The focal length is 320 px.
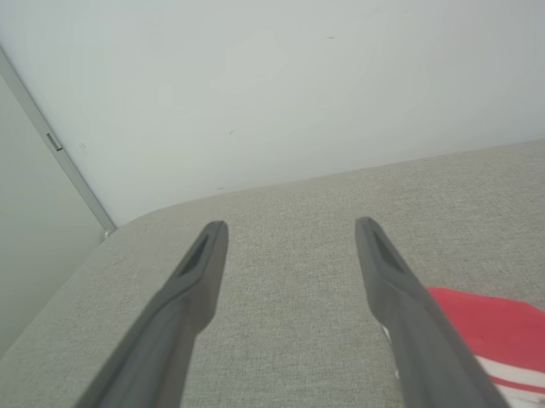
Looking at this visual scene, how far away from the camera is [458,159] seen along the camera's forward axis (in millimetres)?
393

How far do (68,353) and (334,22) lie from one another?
544 millimetres

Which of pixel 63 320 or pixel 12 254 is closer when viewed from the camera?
pixel 63 320

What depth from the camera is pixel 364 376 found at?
0.642 feet

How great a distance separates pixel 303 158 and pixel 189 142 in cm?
22.6

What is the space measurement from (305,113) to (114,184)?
45.4 cm

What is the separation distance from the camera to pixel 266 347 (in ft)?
0.771

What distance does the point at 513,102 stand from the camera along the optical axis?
0.509 m

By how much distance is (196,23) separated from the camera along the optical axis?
0.537m

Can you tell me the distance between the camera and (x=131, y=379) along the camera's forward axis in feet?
0.202

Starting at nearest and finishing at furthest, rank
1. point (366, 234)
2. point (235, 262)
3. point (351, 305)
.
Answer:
point (366, 234)
point (351, 305)
point (235, 262)

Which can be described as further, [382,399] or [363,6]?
[363,6]

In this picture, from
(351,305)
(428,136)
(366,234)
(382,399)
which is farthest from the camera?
(428,136)

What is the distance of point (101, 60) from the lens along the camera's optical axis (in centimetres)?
59.8

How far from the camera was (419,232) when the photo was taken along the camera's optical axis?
0.284m

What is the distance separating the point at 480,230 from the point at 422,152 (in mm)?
358

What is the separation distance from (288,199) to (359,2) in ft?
1.080

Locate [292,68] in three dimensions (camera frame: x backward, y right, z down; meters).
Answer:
(-0.549, 0.034, -0.231)

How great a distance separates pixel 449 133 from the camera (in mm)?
556

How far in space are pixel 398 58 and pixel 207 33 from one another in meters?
0.316

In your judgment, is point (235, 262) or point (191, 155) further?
point (191, 155)

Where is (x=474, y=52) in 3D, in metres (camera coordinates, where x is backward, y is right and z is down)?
(-0.482, 0.323, -0.245)

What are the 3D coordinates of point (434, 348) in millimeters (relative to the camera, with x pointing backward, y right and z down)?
(-59, 32, 28)
